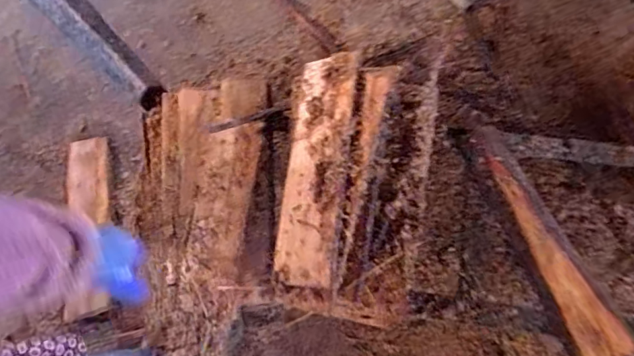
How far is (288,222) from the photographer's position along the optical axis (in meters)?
0.889

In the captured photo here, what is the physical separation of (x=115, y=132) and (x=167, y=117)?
40.8 centimetres

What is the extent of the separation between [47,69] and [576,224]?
5.105 ft

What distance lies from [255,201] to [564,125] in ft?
2.763

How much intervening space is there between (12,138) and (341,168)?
3.420 ft

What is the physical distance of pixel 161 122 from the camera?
3.275ft

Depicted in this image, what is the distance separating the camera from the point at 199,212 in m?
0.913

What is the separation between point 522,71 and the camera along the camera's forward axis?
1.281m

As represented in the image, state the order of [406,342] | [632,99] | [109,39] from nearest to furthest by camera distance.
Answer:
[109,39] → [406,342] → [632,99]

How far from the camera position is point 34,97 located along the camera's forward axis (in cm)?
139.0

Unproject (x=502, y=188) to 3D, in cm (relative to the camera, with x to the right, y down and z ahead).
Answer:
(38.0, 2.1, 94.9)

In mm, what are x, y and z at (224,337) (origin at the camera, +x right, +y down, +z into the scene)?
(-170, 293, 848)

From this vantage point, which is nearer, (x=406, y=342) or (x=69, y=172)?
(x=406, y=342)

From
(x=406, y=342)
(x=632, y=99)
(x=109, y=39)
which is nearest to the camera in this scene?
(x=109, y=39)

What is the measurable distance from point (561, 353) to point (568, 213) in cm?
33.6

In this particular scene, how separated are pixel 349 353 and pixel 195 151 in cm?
58.8

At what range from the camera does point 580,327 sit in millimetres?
849

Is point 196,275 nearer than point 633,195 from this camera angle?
Yes

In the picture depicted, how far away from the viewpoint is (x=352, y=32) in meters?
1.353

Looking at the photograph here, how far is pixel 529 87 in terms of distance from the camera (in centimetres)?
126.0

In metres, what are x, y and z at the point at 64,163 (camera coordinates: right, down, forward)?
(-0.724, -0.043, 1.326)

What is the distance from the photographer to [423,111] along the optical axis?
3.190 feet

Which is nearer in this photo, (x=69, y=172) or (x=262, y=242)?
(x=262, y=242)
